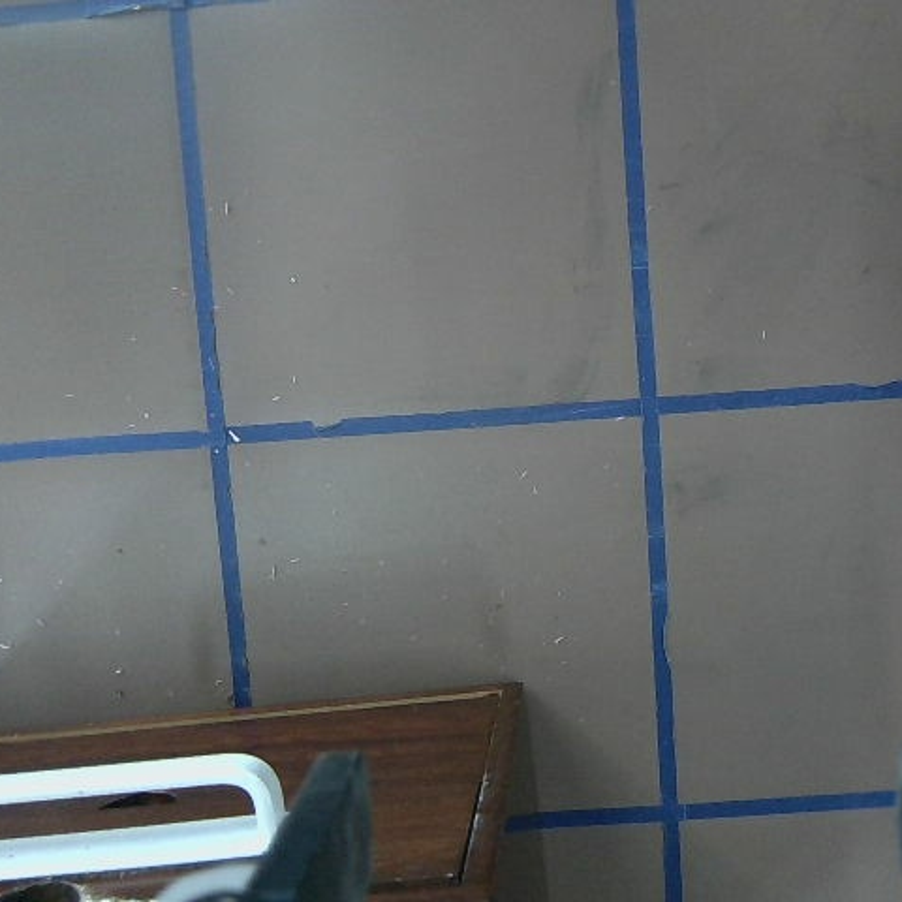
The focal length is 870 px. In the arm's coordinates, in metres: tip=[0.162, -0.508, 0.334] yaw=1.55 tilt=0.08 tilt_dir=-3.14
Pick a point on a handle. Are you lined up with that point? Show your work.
Handle: pixel (217, 837)
Going straight down, the gripper lands at: (590, 539)
Offset right in the image: about -0.164 m
Offset up in the image: about -0.108 m
Image right, in the arm's axes = (cos(yaw), sin(yaw)) = (cos(1.55), sin(1.55)) = (0.021, 1.000)
Image up, in the arm's axes = (-sin(yaw), cos(yaw)) = (-1.000, 0.021)
Move = offset right * image right + offset up * image up = -0.164 * (0.021, 1.000) + (-0.108) * (-1.000, 0.021) = (0.105, -0.166) m
Target = tip + move = (0.162, -0.508) + (0.105, -0.166) = (0.267, -0.674) m
Distance to move = sqrt(0.105^2 + (-0.166)^2) = 0.196 m
Lined up (within 0.02 m)? 0.196 >= 0.02, so no
